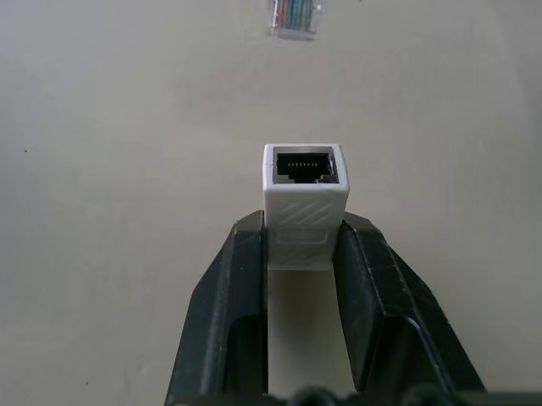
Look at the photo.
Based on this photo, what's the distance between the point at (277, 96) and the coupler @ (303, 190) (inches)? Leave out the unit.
3.2
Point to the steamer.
Not in frame.
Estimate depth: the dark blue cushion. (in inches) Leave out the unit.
Not in view.
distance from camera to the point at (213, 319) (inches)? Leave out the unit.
2.4
